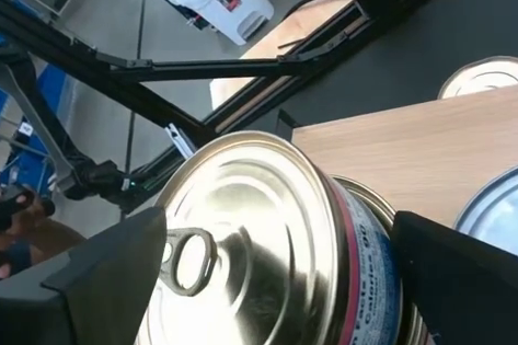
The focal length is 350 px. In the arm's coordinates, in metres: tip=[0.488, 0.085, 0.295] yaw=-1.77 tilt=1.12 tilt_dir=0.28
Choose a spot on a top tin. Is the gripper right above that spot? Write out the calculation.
Top tin: at (173, 238)
Going straight down, the gripper lands at: (503, 322)
Gap right in the picture ≈ -0.028 m
Gap up in the picture ≈ -0.004 m
Picture right, in the arm's axes = (cos(yaw), sin(yaw)) = (cos(-1.77), sin(-1.77)) = (-0.198, -0.980)
Picture up, in the arm's axes = (-sin(yaw), cos(yaw)) = (0.980, -0.198)
Move = gap right * picture right + gap up * picture up = -0.028 * (-0.198, -0.980) + (-0.004) * (0.980, -0.198) = (0.002, 0.028) m
New position = tip + move = (0.488, 0.085) + (0.002, 0.028) = (0.490, 0.113) m
Distance to move = sqrt(0.002^2 + 0.028^2) = 0.028 m
Lined up (within 0.02 m)? 0.028 >= 0.02, so no
